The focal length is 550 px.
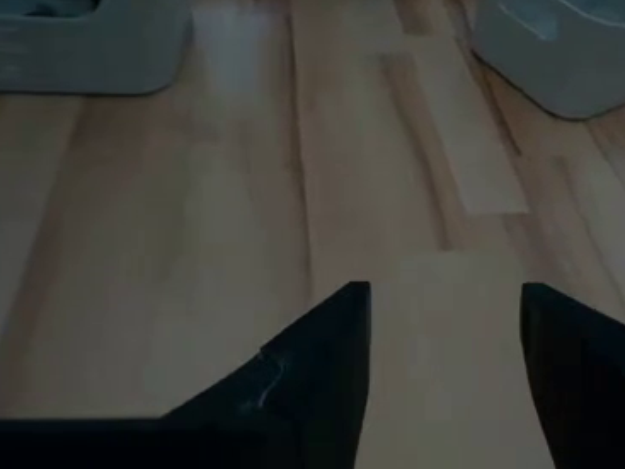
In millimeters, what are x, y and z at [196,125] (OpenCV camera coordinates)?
(-73, -71, 367)

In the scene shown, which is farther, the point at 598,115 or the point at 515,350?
the point at 598,115

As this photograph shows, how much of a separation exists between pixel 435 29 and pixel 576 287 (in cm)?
27.3

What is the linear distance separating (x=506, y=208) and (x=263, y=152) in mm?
154

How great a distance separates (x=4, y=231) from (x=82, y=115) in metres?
0.099

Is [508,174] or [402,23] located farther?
[402,23]

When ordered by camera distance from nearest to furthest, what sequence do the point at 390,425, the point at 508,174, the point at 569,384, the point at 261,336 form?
1. the point at 569,384
2. the point at 390,425
3. the point at 261,336
4. the point at 508,174

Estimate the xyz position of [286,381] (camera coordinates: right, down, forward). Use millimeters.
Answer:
(-3, 17, 67)

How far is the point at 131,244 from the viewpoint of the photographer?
302 mm

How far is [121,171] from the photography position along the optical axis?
0.338m

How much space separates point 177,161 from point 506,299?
0.207 m

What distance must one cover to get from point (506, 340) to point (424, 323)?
0.134 ft

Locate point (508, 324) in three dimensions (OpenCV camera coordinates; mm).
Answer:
(98, 45, 268)

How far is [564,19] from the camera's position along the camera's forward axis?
336mm

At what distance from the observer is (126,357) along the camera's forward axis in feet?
0.853

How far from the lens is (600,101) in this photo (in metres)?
0.364

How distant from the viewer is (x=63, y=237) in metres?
0.305

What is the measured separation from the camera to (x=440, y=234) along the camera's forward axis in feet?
1.009

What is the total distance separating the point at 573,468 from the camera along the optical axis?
0.078 m

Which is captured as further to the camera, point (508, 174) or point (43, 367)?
point (508, 174)

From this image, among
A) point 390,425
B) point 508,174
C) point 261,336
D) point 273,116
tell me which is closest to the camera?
point 390,425

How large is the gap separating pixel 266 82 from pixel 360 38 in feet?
0.320

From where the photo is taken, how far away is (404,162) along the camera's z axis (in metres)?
0.346
